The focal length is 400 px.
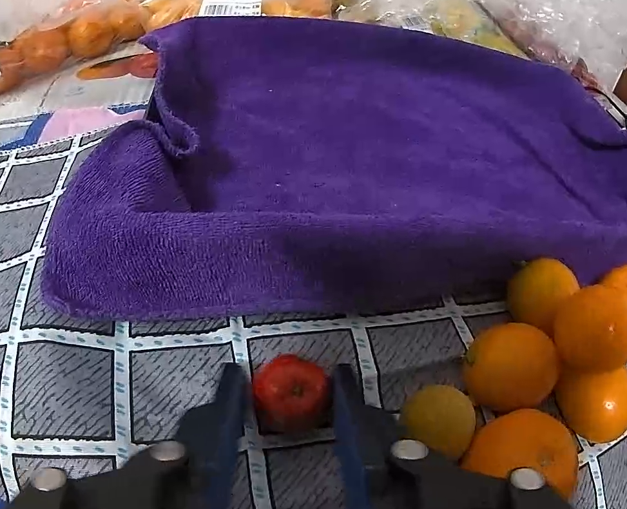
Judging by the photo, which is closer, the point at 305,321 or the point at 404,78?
the point at 305,321

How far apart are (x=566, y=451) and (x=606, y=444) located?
0.192 feet

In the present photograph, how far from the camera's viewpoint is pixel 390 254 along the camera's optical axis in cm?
13.1

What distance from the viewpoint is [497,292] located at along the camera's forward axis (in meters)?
0.159

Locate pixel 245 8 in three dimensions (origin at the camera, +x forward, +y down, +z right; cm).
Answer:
(26.7, -19.6, -5.0)

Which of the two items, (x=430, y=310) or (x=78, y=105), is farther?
(x=78, y=105)

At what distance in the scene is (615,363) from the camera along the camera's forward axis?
0.338 ft

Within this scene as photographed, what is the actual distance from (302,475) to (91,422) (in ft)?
0.219

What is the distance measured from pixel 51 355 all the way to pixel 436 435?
0.414ft

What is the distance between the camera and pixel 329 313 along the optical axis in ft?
0.463

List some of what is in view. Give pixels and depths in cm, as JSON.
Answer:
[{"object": "small red fruit", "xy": [292, 392], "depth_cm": 11.0}, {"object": "checked cloth", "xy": [62, 395], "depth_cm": 10.2}]

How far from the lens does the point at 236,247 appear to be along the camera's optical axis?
0.393 feet

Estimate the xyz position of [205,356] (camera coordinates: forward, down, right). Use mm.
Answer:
(124, 34, -35)

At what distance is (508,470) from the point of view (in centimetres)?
8.9

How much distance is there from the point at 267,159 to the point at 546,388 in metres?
0.157

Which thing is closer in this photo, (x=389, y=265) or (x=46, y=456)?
(x=46, y=456)

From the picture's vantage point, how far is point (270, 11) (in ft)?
0.878

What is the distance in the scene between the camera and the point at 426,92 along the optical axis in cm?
26.4
